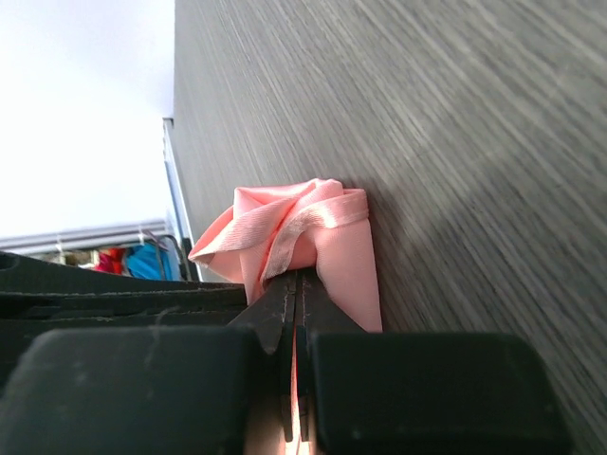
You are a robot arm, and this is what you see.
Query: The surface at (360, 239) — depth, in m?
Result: 0.114 m
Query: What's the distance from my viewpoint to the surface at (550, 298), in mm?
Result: 68 mm
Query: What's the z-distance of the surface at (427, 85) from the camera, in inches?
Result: 3.5 in
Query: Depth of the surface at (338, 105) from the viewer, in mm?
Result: 125 mm
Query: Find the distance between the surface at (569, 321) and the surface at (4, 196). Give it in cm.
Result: 75.9 cm
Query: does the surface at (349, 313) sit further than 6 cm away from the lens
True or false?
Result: true
